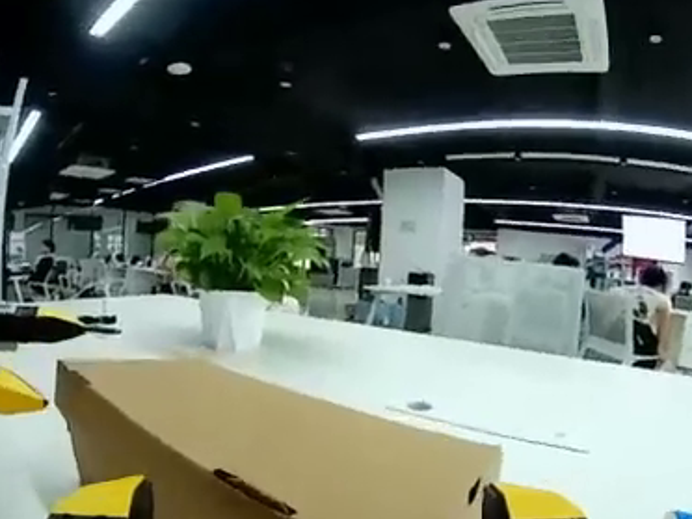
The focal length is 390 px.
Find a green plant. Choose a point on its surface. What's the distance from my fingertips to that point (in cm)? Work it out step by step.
Where the fingertips would meet: at (338, 470), depth ≈ 12.8 cm
Green plant: at (229, 246), depth ≈ 76.2 cm
Ahead = object depth − fingertip depth = 76.2 − 12.8 = 63.4 cm
Right of the fingertips ≈ -16.2 cm
Down from the fingertips ≈ -18.2 cm
Straight-line distance = √(ahead² + right² + down²) = √(63.4² + (-16.2)² + (-18.2)²) = 67.9 cm
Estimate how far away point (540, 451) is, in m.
0.377
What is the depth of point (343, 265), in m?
5.787
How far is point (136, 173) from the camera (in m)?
5.165
